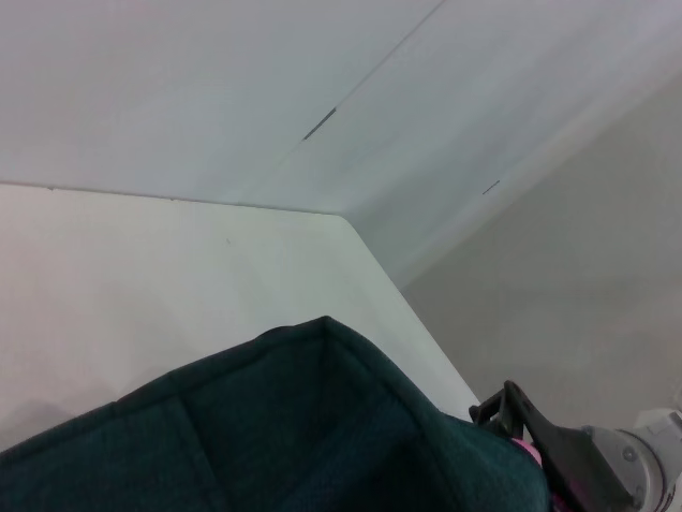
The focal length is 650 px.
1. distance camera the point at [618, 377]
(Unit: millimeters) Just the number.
1393
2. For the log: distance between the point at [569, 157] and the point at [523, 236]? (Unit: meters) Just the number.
0.190
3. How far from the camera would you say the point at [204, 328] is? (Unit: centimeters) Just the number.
50.7
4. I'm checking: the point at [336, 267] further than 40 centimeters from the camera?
yes
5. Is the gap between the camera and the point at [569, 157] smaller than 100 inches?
yes
